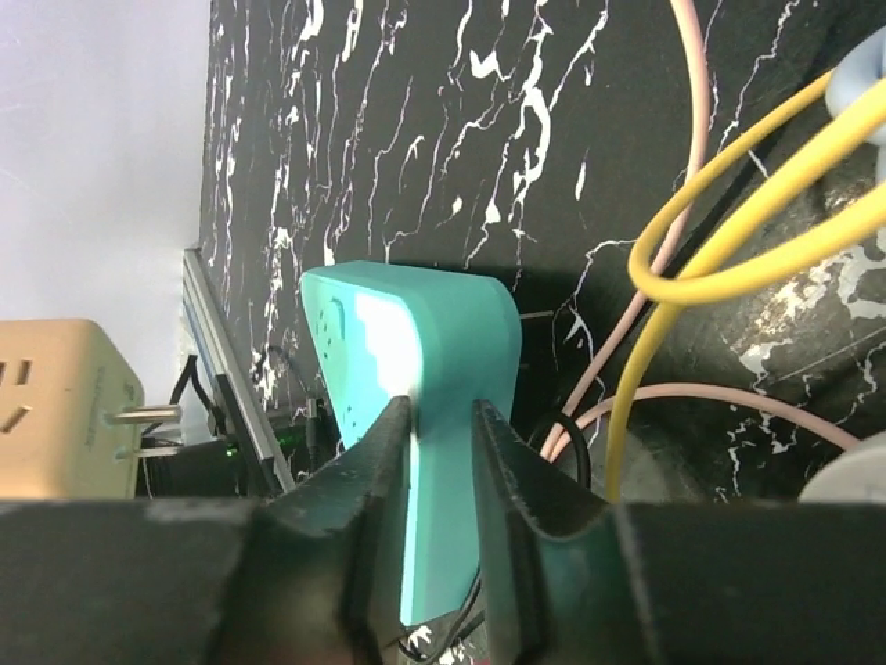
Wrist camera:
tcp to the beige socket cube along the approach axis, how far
The beige socket cube is 0.007m ahead.

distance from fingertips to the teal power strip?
0.024m in a straight line.

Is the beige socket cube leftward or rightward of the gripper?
Pretty sure it's left.

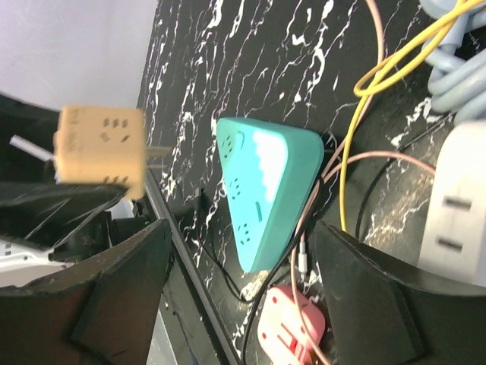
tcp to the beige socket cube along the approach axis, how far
The beige socket cube is 0.075m ahead.

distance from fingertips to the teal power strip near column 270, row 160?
0.076m in a straight line.

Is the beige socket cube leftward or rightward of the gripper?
Pretty sure it's left.

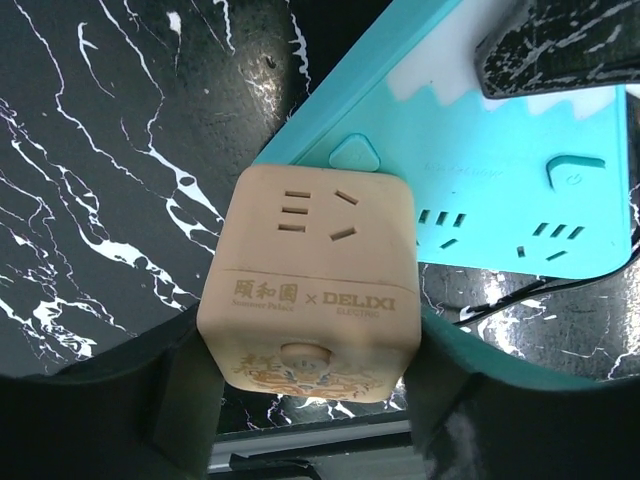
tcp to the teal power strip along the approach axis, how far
The teal power strip is 0.015m ahead.

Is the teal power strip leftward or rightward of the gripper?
Pretty sure it's right.

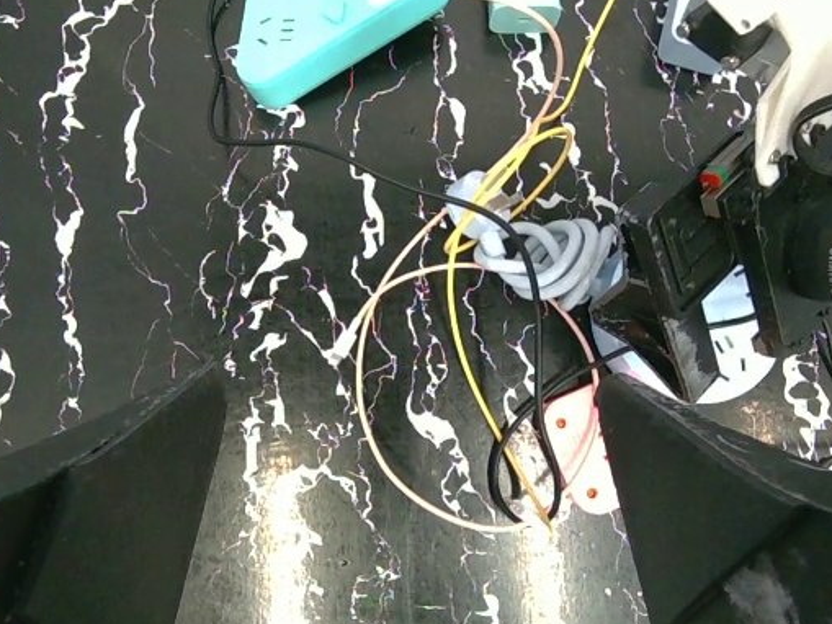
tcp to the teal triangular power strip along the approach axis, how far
The teal triangular power strip is 0.273m ahead.

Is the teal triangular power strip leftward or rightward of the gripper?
Pretty sure it's left.

